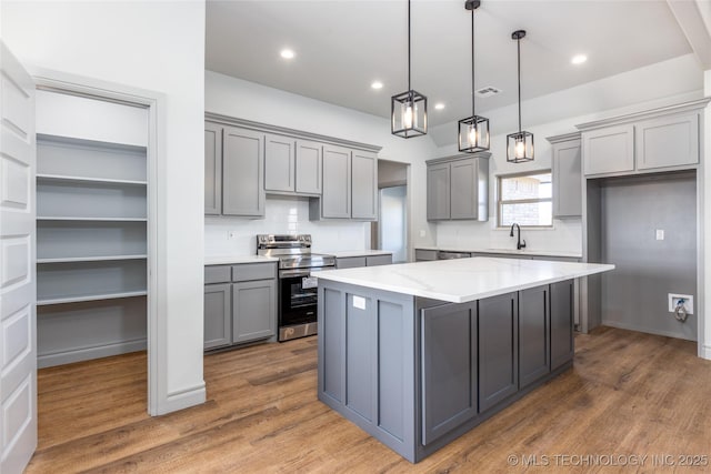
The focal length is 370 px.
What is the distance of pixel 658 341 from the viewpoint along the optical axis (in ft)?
13.1

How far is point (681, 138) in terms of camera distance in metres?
3.60

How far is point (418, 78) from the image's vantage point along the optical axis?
14.1 ft

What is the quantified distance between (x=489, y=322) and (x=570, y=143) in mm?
3428

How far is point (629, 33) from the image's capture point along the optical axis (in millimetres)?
3309

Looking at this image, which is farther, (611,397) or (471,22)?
(471,22)

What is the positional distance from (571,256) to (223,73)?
15.0ft

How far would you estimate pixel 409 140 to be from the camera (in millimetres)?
6125

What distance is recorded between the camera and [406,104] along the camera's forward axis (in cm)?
226

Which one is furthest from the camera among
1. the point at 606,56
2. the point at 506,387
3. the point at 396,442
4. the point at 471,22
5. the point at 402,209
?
the point at 402,209

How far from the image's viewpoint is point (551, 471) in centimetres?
186

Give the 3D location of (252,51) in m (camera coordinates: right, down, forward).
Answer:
(-1.02, -1.85, 3.65)

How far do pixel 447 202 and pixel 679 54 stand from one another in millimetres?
3229

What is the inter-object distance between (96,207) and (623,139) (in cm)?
549

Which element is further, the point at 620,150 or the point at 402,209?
the point at 402,209

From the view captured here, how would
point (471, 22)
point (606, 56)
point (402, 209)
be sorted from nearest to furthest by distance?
point (471, 22) → point (606, 56) → point (402, 209)

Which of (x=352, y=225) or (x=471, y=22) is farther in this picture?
(x=352, y=225)

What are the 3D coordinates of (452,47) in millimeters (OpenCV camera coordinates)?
(947, -1851, 3570)

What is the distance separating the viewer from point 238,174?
159 inches

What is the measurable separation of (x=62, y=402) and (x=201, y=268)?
1396mm

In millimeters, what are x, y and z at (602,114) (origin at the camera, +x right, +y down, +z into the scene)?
(3124, -1545, 4633)

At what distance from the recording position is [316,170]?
470 cm

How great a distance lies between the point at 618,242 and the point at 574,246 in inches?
19.7
